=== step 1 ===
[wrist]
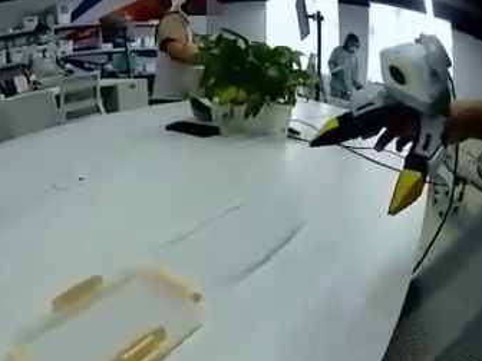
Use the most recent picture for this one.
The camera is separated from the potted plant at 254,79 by 34 inches.
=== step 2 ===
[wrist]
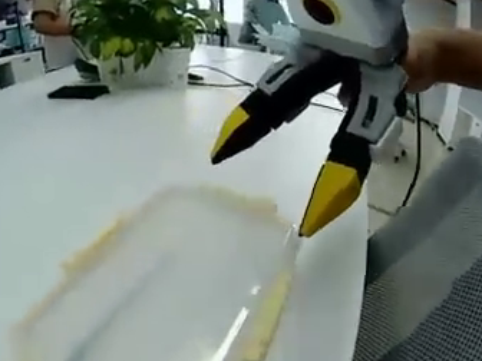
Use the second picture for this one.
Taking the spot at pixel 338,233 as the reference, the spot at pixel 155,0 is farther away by 12 inches.
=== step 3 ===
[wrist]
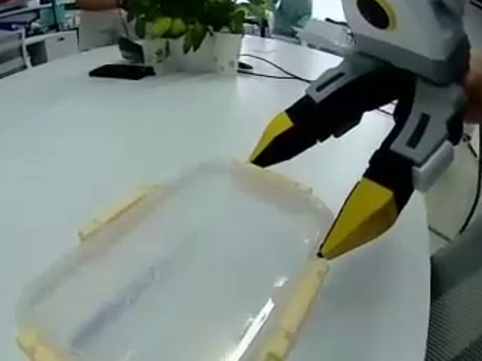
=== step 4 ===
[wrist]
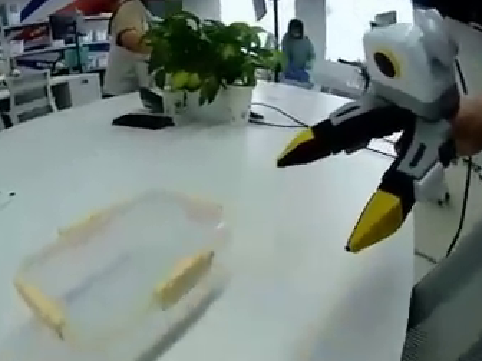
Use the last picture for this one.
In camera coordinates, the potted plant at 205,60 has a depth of 29 inches.
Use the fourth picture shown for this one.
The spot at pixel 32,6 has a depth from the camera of 169 inches.
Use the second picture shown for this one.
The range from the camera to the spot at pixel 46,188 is 13 inches.
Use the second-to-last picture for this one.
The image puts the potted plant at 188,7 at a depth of 25 inches.
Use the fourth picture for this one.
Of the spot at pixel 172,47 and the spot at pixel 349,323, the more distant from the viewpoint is the spot at pixel 172,47.
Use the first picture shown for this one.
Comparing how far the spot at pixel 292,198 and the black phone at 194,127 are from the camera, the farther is the black phone at 194,127.
